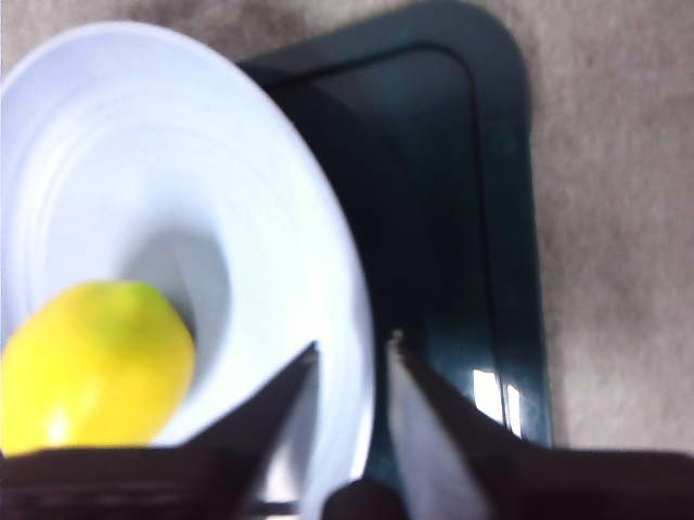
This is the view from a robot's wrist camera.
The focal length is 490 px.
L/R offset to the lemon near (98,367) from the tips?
left: 0.073 m
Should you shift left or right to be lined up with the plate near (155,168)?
left
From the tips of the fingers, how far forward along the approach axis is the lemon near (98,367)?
approx. 0.014 m
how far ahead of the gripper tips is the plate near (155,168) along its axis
approx. 0.069 m
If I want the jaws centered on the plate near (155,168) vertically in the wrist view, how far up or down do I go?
up: 0.039 m
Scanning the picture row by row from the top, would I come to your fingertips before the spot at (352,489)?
yes
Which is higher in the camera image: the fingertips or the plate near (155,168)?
the plate near (155,168)
